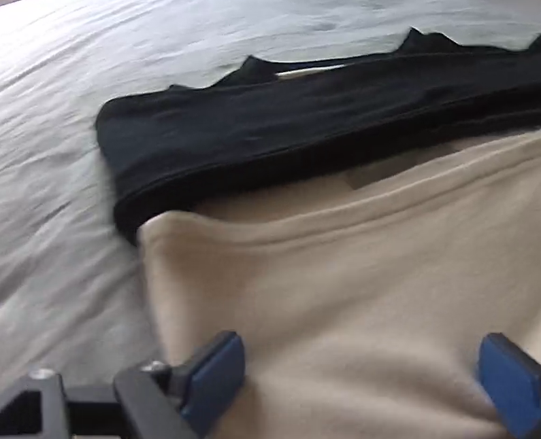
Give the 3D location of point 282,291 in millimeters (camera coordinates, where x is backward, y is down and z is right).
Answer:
(-180, 25, 4)

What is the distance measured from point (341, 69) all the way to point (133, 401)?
1.025ft

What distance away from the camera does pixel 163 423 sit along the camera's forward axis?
0.268 ft

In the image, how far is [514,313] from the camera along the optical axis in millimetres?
160

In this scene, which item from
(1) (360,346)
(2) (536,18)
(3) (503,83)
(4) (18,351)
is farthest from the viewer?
(2) (536,18)

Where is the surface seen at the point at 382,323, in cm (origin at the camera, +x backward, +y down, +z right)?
(-16.0, 3.4, 3.6)

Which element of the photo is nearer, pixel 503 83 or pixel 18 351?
pixel 18 351

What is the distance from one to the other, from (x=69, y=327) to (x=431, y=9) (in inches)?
21.02

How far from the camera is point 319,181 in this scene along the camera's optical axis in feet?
0.81

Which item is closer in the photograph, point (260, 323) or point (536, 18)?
point (260, 323)

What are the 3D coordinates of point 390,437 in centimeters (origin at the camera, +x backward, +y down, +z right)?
(-12.3, 5.8, 3.0)

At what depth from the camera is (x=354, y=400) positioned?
13.4cm

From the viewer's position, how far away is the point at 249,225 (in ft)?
0.67

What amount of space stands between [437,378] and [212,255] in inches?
3.70

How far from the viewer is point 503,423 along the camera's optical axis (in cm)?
11.8

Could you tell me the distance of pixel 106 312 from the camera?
193mm

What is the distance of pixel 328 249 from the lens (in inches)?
7.74

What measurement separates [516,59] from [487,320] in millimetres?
284

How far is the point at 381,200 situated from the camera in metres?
0.21

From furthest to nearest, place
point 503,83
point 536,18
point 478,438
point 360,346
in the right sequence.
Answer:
1. point 536,18
2. point 503,83
3. point 360,346
4. point 478,438

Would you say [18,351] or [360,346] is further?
[18,351]

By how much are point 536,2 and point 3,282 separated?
2.237 ft

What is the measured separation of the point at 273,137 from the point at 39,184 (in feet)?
0.49
